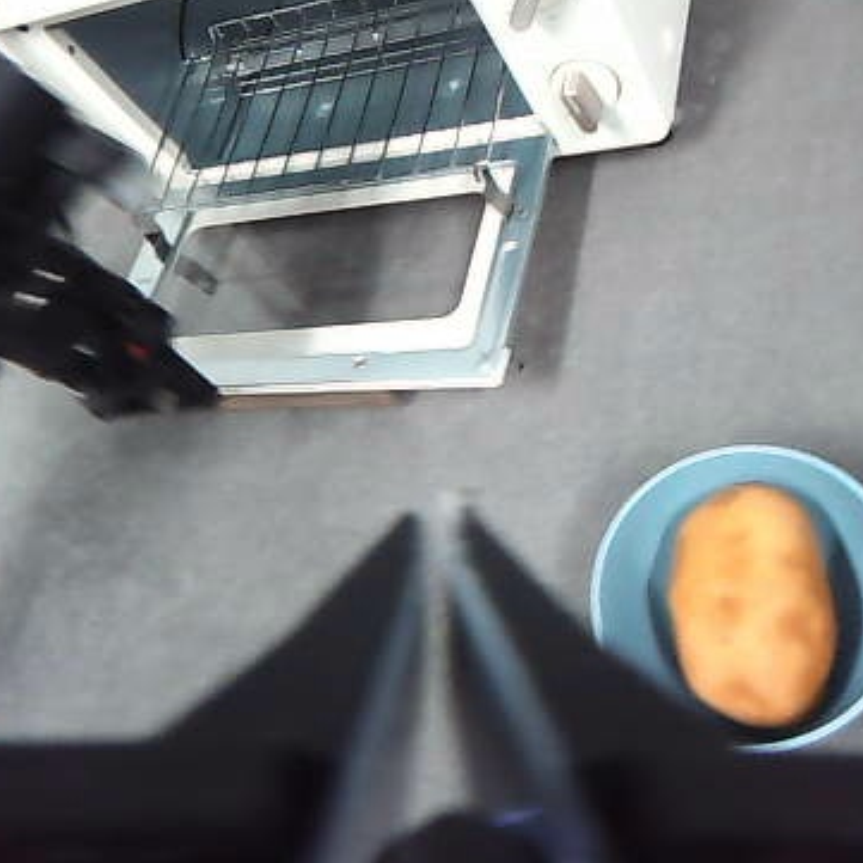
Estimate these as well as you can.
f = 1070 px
For the potato at (749, 598) to be centred across the width of the image, it must move to the left.
To sit at the horizontal centre of the frame, the blue bowl at (861, 543) should move left.
